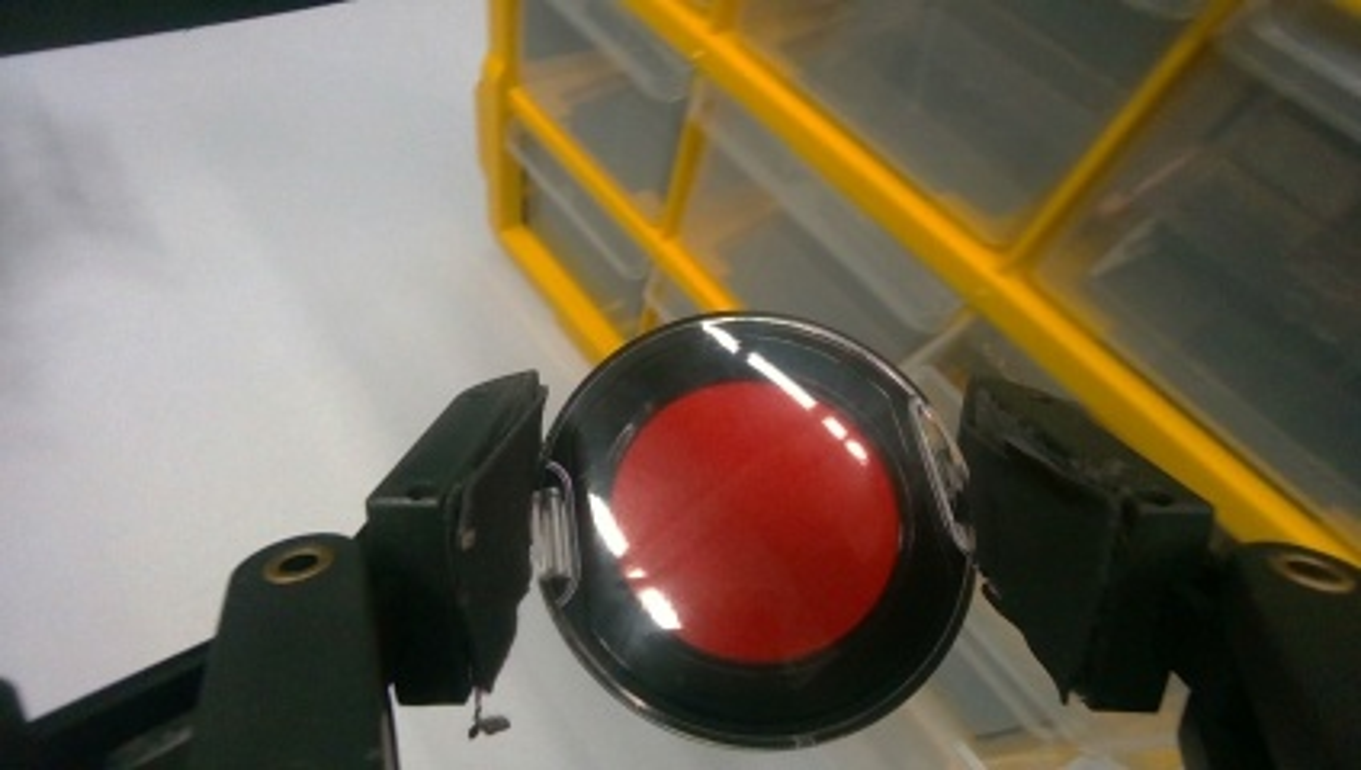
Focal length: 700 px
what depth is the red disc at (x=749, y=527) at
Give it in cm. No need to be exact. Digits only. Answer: 8
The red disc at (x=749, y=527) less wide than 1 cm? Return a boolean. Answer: false
